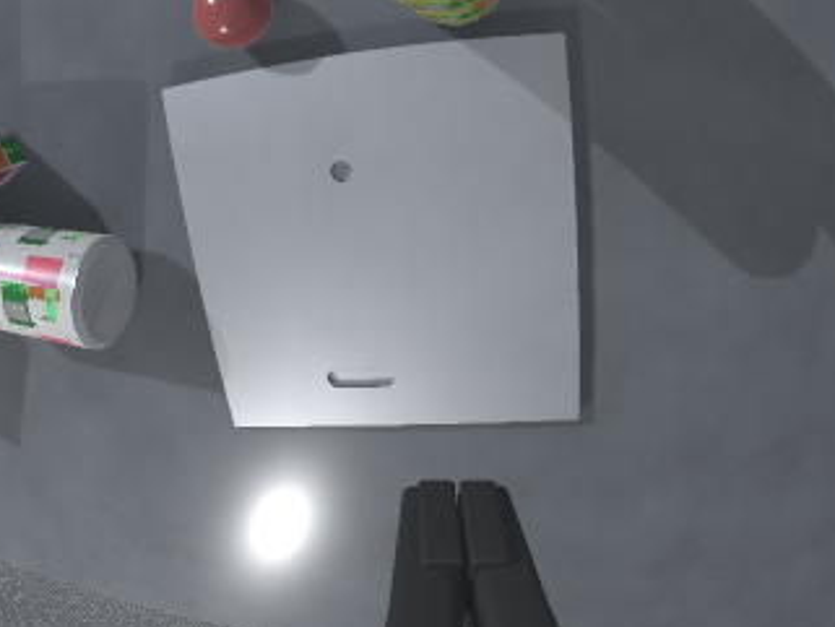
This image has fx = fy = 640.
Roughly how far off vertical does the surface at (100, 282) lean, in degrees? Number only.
0
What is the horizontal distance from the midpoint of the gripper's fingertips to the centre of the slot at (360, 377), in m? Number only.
0.12
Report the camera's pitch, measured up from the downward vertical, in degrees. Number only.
23
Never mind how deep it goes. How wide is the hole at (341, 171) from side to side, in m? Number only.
0.01
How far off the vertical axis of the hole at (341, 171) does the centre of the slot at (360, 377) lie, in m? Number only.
0.12
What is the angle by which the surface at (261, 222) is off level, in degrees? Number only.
0
